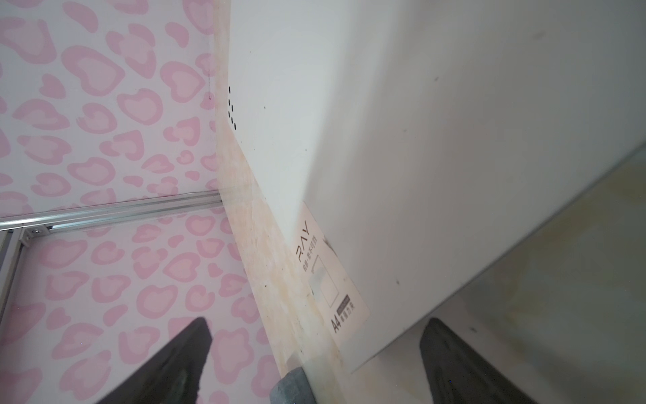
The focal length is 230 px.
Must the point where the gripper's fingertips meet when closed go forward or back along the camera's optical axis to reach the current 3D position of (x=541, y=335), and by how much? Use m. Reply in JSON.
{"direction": "back", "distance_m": 0.018}

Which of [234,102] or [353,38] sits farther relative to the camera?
[234,102]

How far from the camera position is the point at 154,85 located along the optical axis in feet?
1.417

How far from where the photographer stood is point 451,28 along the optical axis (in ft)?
0.214

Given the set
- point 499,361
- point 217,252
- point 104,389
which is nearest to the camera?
point 499,361

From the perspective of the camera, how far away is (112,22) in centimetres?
35.6

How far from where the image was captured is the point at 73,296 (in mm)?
432

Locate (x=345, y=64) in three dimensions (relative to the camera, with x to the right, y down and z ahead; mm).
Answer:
(14, -58, 102)

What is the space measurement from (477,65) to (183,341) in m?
0.121

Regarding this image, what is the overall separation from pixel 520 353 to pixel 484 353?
13 mm

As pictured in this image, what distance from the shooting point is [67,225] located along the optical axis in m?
0.498

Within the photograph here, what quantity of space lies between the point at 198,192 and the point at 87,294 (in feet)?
0.979

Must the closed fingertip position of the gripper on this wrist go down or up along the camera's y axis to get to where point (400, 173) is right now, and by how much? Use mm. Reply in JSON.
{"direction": "up", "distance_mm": 61}

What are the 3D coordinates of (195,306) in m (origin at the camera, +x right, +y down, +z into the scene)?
(-0.251, 0.206, 0.477)

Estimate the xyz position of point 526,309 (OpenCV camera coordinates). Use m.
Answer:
(0.073, 0.035, 0.078)

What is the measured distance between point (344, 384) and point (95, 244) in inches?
23.77

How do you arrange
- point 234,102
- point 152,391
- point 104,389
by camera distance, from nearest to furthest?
point 152,391
point 234,102
point 104,389

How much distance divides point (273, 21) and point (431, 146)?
14.5cm

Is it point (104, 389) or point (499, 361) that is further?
point (104, 389)

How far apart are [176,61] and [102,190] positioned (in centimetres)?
32.8

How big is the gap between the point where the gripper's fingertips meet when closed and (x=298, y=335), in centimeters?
19.8

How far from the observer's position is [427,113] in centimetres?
7.4

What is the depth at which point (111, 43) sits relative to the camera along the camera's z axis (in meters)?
0.371

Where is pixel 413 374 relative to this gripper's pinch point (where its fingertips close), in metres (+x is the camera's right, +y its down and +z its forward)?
(0.056, 0.039, 0.032)

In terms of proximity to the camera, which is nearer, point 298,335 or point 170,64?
point 298,335

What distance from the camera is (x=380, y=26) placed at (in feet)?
0.278

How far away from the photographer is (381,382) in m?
0.151
